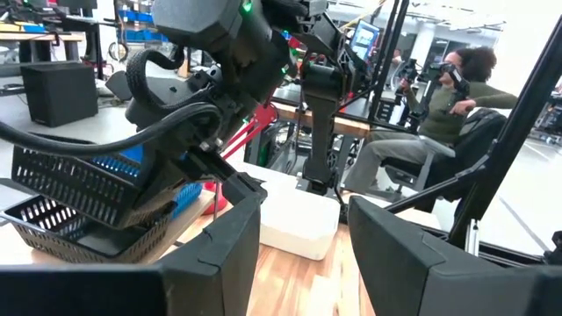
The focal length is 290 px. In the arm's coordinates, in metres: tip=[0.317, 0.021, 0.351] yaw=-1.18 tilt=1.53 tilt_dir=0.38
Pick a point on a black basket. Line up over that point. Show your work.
Black basket: pixel (51, 219)
Going straight down, the gripper lands: below the picture
Gap right in the picture ≈ -0.277 m
Gap up in the picture ≈ 0.207 m
Picture right, in the arm's axes = (cos(yaw), sin(yaw)) = (cos(-1.18), sin(-1.18)) = (0.381, -0.925)
Picture up, in the arm's axes = (-sin(yaw), cos(yaw)) = (0.925, 0.381)
Move = gap right · picture right + gap up · picture up = -0.277 · (0.381, -0.925) + 0.207 · (0.925, 0.381) = (0.086, 0.335) m
New position = tip + move = (0.317, 0.021) + (0.086, 0.335) = (0.403, 0.356) m
Length of the move = √(0.086² + 0.335²) = 0.346 m
Lined up before the move (within 0.02 m)? 0.346 ≥ 0.02, so no
